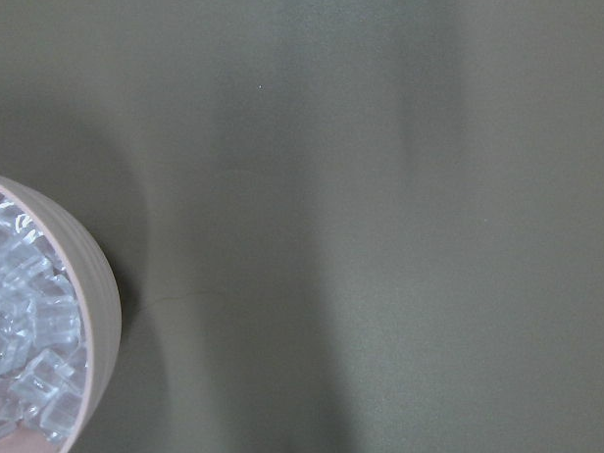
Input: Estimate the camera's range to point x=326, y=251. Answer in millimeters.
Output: It's 314 millimeters away.
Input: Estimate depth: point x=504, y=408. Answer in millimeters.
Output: The camera is 311 millimeters from point x=504, y=408.
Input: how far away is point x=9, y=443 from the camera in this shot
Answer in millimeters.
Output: Its depth is about 302 millimeters.
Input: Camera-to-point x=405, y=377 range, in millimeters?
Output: Looks like 317 millimeters.
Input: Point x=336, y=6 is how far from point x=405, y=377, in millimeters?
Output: Approximately 256 millimeters.
